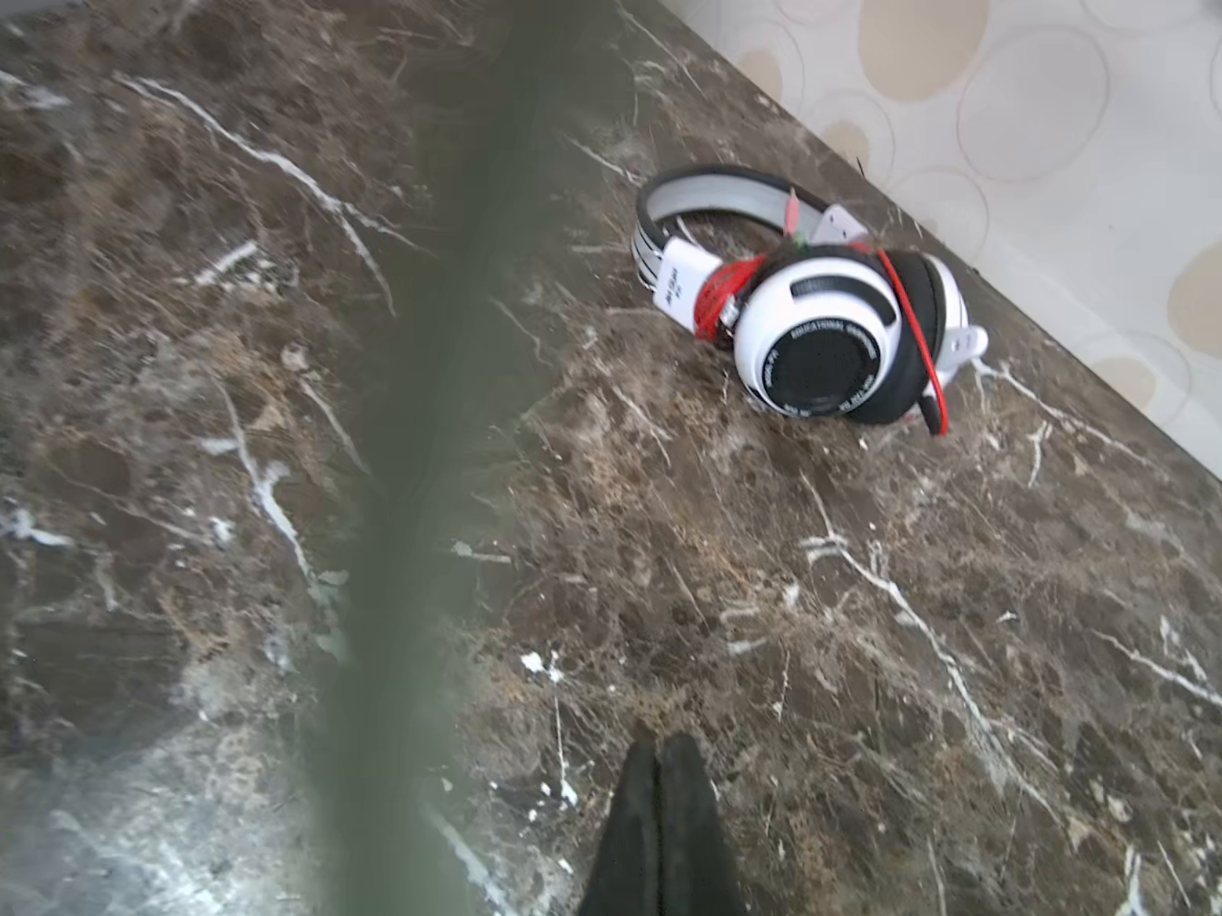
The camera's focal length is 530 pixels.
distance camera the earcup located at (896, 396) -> 31.4 centimetres
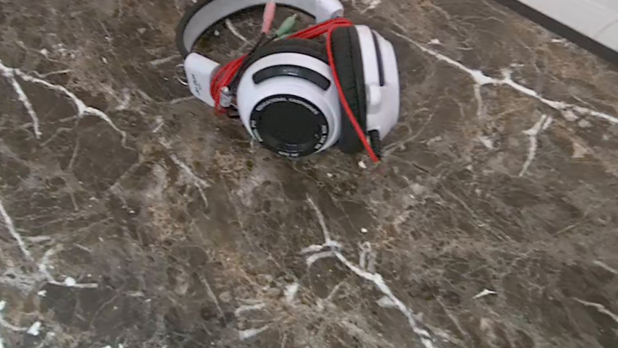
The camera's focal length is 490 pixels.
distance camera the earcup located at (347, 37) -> 39.0 centimetres
